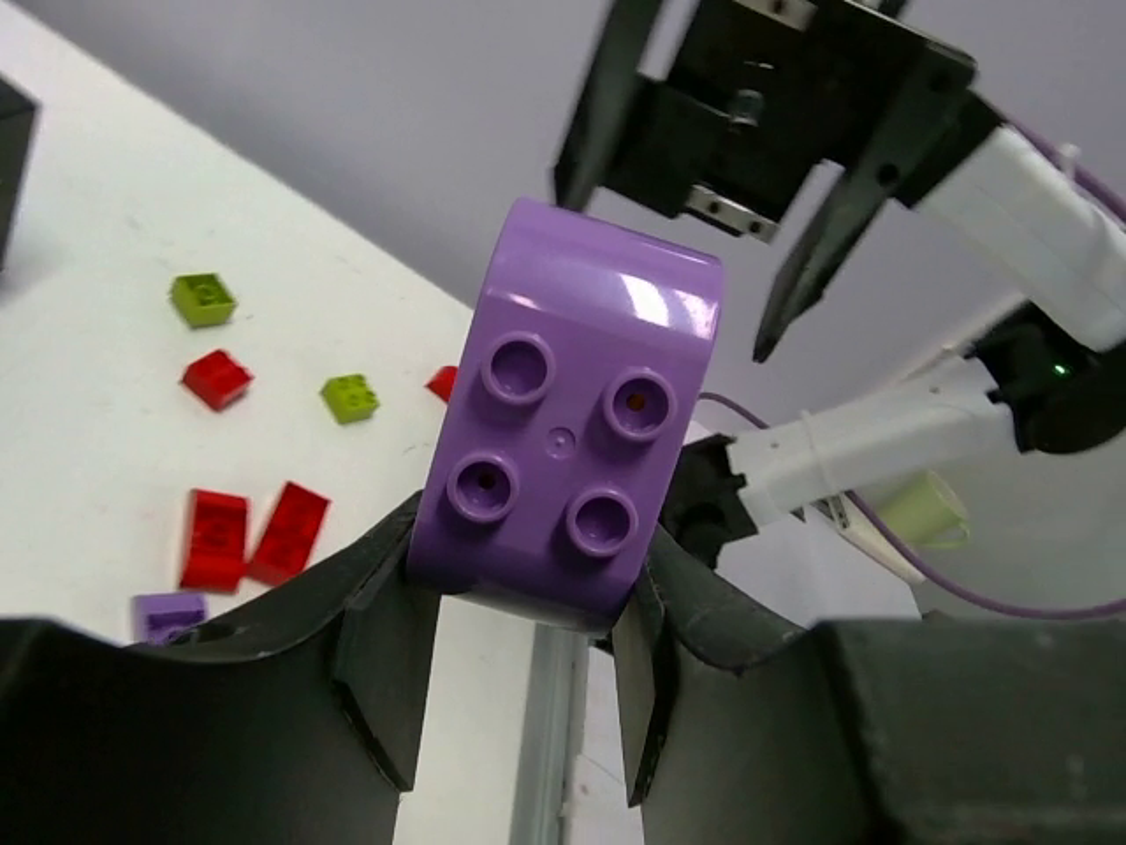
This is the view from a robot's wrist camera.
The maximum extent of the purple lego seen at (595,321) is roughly six centimetres.
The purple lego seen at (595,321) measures three centimetres across.
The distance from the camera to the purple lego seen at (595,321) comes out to nine centimetres.
